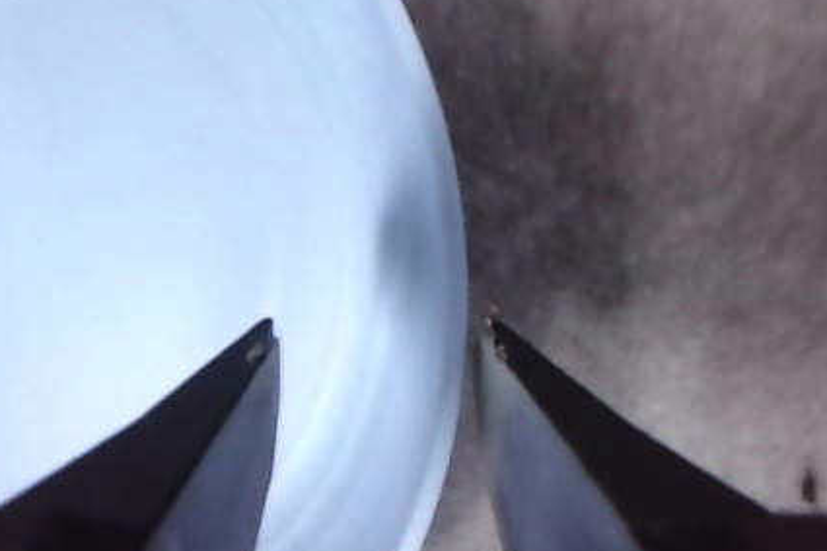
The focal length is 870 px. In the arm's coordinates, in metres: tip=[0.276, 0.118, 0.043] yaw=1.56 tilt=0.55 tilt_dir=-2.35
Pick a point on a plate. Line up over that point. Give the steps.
Plate: at (35, 137)
Where the gripper would land: (445, 350)
Offset right in the picture: about -0.087 m
Offset up in the picture: about 0.036 m
Picture right, in the arm's axes = (cos(yaw), sin(yaw)) = (cos(1.56), sin(1.56)) = (0.011, 1.000)
Picture up, in the arm's axes = (-sin(yaw), cos(yaw)) = (-1.000, 0.011)
Move = offset right * picture right + offset up * picture up = -0.087 * (0.011, 1.000) + 0.036 * (-1.000, 0.011) = (-0.037, -0.087) m
Goal = tip + move = (0.276, 0.118) + (-0.037, -0.087) = (0.239, 0.031) m
Distance to move = sqrt((-0.037)^2 + (-0.087)^2) = 0.095 m
Lined up before the move (within 0.02 m)? 0.095 >= 0.02, so no
